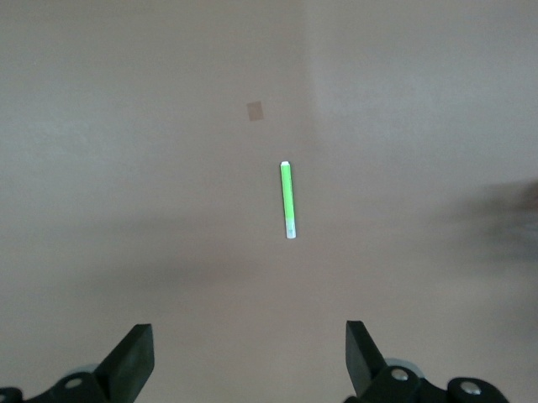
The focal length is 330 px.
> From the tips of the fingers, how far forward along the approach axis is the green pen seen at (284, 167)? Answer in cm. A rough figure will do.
Around 40 centimetres forward.
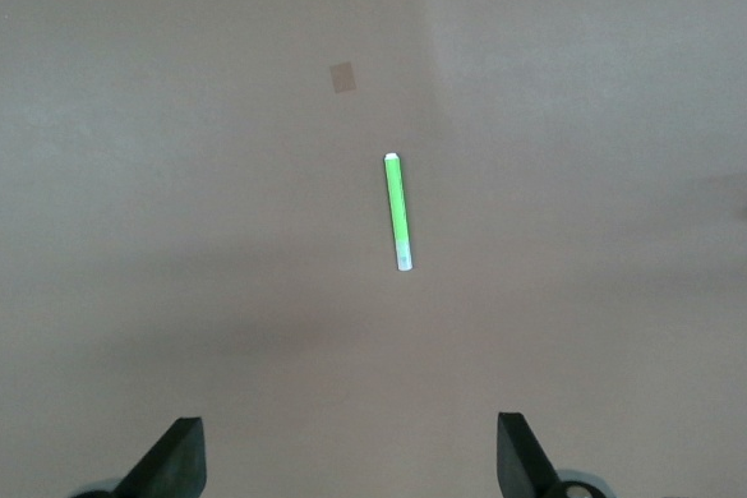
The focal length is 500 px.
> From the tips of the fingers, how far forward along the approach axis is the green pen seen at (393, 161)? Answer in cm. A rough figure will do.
Around 40 centimetres forward.
